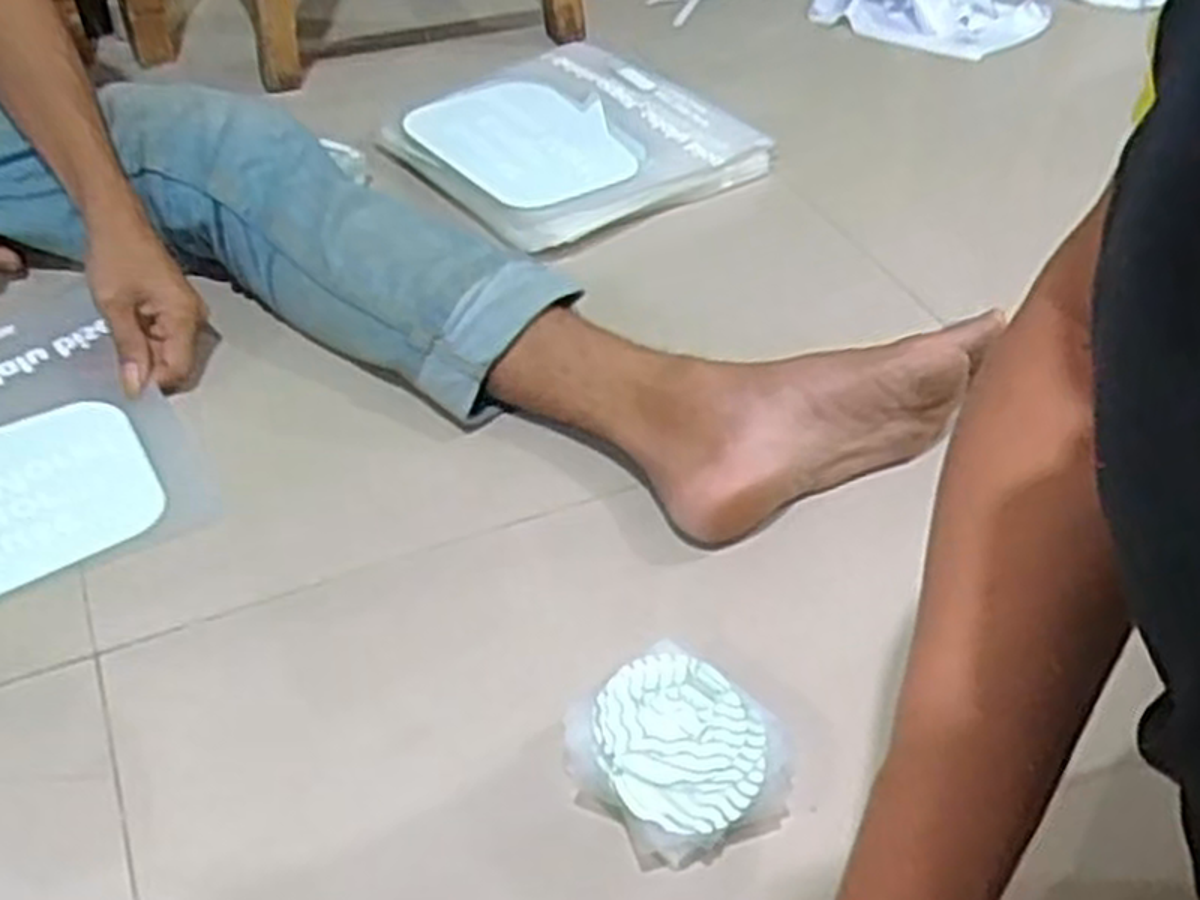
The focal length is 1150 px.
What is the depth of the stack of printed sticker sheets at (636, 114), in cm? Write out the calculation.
Endpoints: (378, 136), (771, 158)
True size ≈ 34.3 cm
Size in pixels = √((771 − 378)² + (158 − 136)²) = 394 px
Distance = focal length × true size / size in pixels = 1150 × 34.3 / 394 = 100.1 cm
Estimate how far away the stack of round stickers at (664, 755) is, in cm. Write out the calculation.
Endpoints: (612, 672), (767, 832)
True size ≈ 10.7 cm
Size in pixels = √((767 − 612)² + (832 − 672)²) = 223 px
Distance = focal length × true size / size in pixels = 1150 × 10.7 / 223 = 55.2 cm
